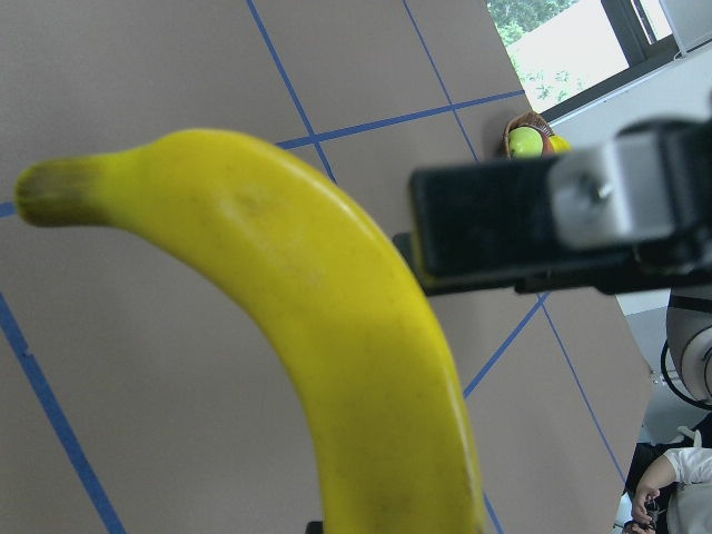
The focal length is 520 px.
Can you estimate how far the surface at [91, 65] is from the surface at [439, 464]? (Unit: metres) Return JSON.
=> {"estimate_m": 0.485}
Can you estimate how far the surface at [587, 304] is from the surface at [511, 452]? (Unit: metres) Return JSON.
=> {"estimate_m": 0.509}
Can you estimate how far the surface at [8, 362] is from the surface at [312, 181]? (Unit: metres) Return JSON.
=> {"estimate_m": 0.337}
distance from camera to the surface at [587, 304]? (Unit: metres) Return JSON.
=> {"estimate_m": 1.138}
